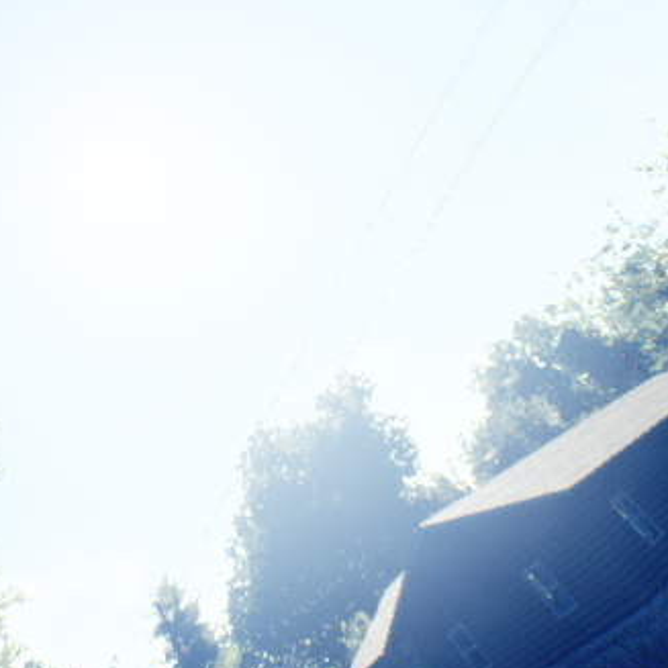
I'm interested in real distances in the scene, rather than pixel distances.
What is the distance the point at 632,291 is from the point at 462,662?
5755 centimetres

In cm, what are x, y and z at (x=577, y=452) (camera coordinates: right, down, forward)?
(860, 404, 2752)

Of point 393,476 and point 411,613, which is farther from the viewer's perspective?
point 393,476

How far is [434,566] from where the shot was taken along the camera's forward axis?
2780cm

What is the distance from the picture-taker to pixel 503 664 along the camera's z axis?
26.7 meters

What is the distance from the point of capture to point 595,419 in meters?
34.3

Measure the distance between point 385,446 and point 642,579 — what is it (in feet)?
181

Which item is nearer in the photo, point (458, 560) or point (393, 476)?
point (458, 560)

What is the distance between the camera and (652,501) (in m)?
25.6

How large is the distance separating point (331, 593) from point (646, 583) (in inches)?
2216

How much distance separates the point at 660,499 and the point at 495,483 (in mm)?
5584

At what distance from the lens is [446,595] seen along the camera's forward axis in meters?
27.7

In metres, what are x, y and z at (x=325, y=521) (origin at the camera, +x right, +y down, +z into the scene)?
(-1.89, 18.76, 72.66)

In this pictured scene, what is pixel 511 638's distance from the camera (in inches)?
1027

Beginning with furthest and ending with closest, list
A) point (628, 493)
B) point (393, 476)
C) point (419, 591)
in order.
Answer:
point (393, 476) → point (419, 591) → point (628, 493)

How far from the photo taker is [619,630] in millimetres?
23196

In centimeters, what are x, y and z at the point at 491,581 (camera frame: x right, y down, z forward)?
(506, 834, 2603)

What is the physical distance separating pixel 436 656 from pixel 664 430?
12.5 m

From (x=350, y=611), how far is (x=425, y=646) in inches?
2029

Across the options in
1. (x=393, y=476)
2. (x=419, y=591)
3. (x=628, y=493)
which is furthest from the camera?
(x=393, y=476)

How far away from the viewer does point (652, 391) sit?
3534 cm

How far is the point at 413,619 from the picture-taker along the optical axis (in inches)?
1155
